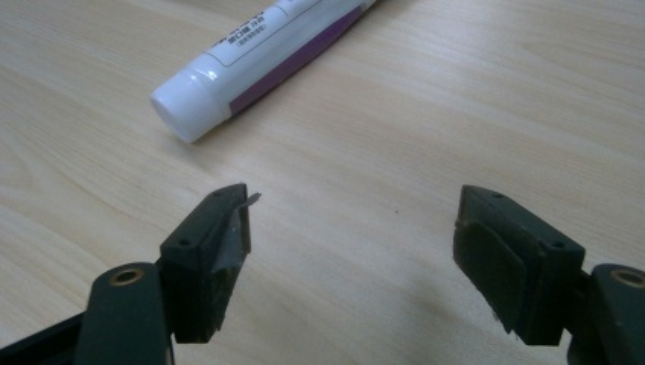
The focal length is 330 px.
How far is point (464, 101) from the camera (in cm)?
16.9
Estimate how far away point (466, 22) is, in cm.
19.7
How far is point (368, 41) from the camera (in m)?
0.193
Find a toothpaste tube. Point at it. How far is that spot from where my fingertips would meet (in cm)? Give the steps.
Where the fingertips would meet: pixel (348, 201), depth: about 11.2 cm
Toothpaste tube: pixel (260, 52), depth: about 15.7 cm
Forward = object depth - fingertip depth = 15.7 - 11.2 = 4.5 cm
Right of the fingertips: about -3.8 cm
Down from the fingertips: about -6.9 cm
Straight-line distance = sqrt(forward^2 + right^2 + down^2) = sqrt(4.5^2 + (-3.8)^2 + (-6.9)^2) = 9.1 cm
